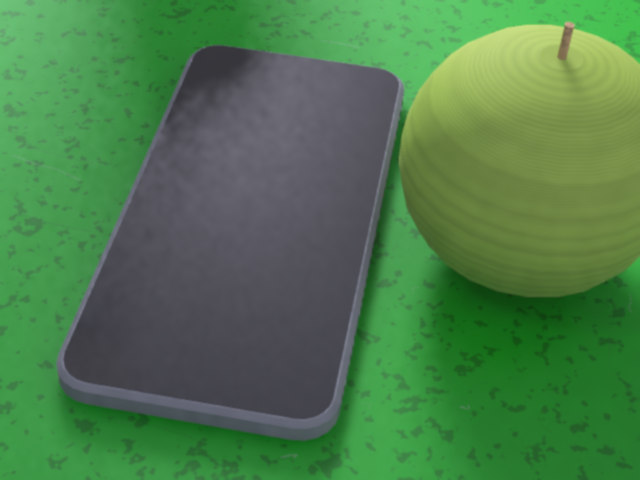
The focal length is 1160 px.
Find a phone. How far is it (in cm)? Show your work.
Position in the image: (242, 248)
Edge pixels: (120, 213), (369, 263)
Size in pixels = √((369 − 120)² + (263 − 213)²) = 254 px
Real size ≈ 7.6 cm
Depth = focal length × real size ÷ size in pixels = 1160 × 7.6 ÷ 254 = 34.7 cm
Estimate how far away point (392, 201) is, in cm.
36.8
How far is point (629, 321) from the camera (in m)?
0.337
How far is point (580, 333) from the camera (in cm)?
33.3
